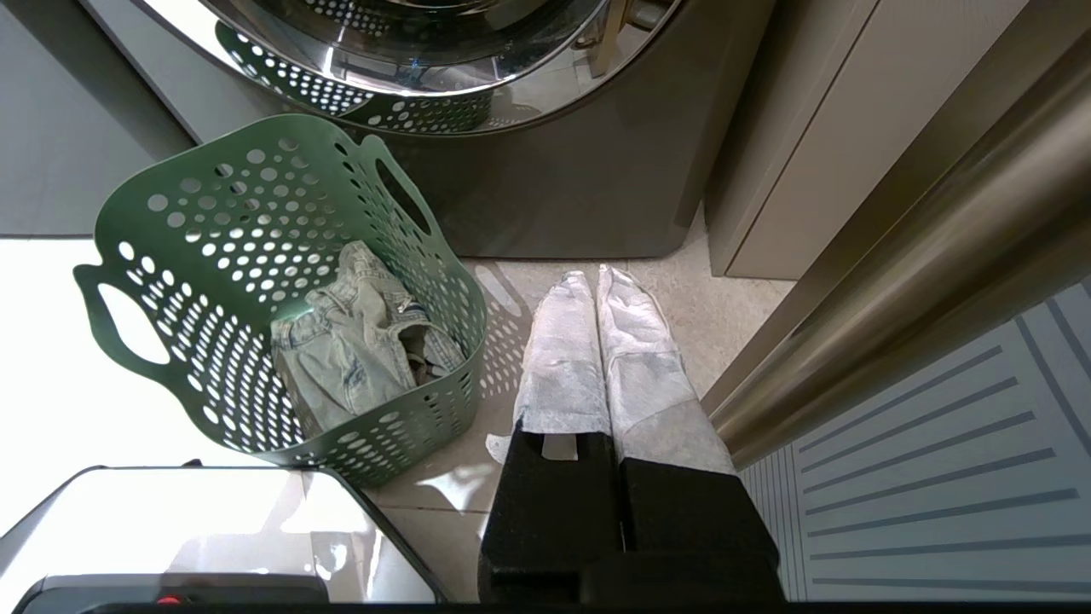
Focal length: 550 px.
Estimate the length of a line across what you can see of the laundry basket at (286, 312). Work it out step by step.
Actual span: about 43.0 cm
Opposite edges: (186, 152), (389, 477)
Span in pixels = sqrt((389 - 186)^2 + (477 - 152)^2) = 383 px
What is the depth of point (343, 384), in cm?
76.3
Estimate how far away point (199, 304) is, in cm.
67.0
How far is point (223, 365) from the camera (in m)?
0.636
